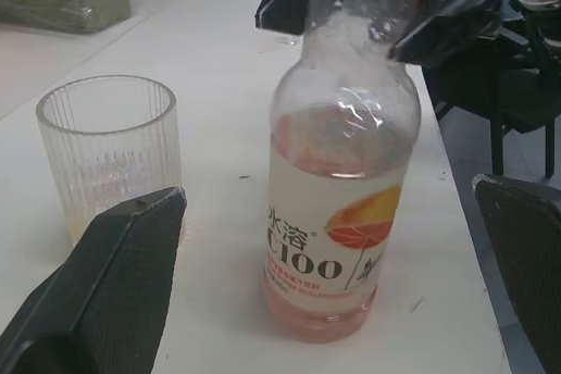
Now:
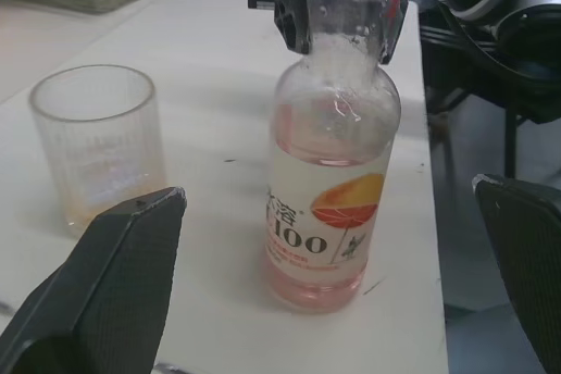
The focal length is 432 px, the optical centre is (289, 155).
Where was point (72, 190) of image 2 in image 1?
[82, 215]
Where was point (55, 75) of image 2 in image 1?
[61, 88]
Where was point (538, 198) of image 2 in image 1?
on the gripper
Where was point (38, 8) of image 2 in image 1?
[23, 29]
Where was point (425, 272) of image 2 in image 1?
[466, 285]
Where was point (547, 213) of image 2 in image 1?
on the gripper
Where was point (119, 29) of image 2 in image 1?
[110, 49]
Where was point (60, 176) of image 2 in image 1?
[68, 199]
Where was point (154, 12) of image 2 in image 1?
[145, 31]
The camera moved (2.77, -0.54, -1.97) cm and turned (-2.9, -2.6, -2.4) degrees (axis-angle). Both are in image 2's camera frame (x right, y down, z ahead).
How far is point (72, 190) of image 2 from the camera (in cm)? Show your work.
In image 1: (82, 215)
Lens distortion: small
Without the rotation = (82, 215) rotated by (2.9, 2.6, 2.4) degrees = (105, 184)
Shift in x = 105 - 72 = 33 px
Pixels from centre = 105 - 289 = -184 px
Depth = (focal length · move right - pixels from centre · move ahead) / shift = (432 · 2.77 - (-184) · (-1.97)) / 33 = (1196.64 - 362.48) / 33 = 834.16 / 33 = 25.3 cm
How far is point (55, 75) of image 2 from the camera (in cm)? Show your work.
In image 1: (61, 88)
Lens distortion: small
Without the rotation = (61, 88) rotated by (2.9, 2.6, 2.4) degrees = (87, 58)
Shift in x = 87 - 55 = 32 px
Pixels from centre = 87 - 289 = -202 px
Depth = (focal length · move right - pixels from centre · move ahead) / shift = (432 · 2.77 - (-202) · (-1.97)) / 32 = (1196.64 - 397.94) / 32 = 798.7 / 32 = 25.0 cm
